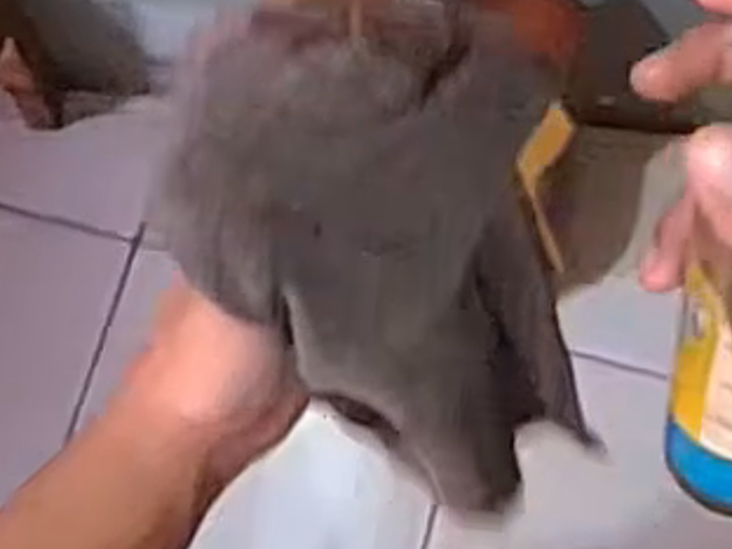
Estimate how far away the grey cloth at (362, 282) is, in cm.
47.3
